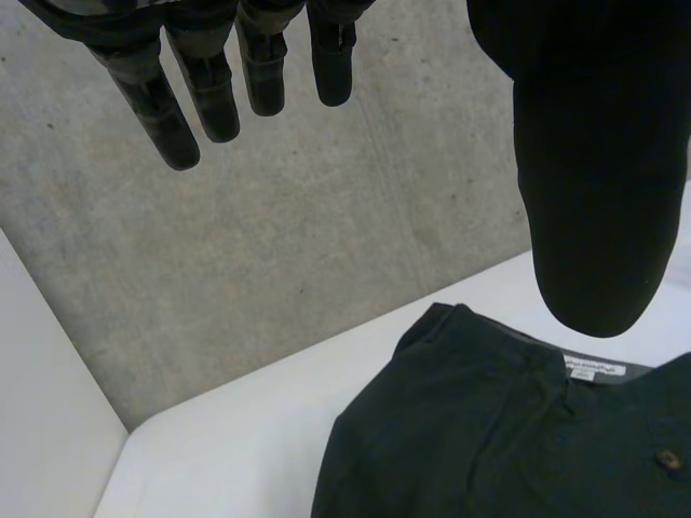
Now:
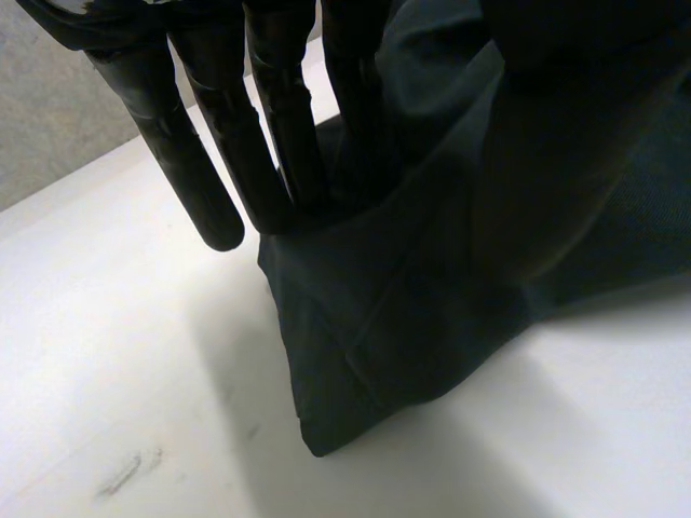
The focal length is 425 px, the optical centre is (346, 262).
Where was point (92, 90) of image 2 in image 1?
[295, 307]
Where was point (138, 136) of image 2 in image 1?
[320, 344]
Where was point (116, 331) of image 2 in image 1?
out of view
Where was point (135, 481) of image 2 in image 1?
out of view
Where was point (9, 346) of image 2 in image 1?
out of view
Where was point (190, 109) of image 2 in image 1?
[365, 326]
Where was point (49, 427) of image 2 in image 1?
out of view
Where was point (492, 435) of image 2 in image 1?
out of view
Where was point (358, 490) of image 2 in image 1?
out of view
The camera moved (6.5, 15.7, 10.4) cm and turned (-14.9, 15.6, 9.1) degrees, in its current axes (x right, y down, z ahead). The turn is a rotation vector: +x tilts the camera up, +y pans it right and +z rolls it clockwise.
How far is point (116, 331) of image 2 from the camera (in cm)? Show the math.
Same point in image 1: out of view, so can't triangulate
Depth by eye ≈ 23.1 cm
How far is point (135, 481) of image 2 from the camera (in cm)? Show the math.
Same point in image 1: out of view, so can't triangulate
Depth by eye ≈ 15.3 cm
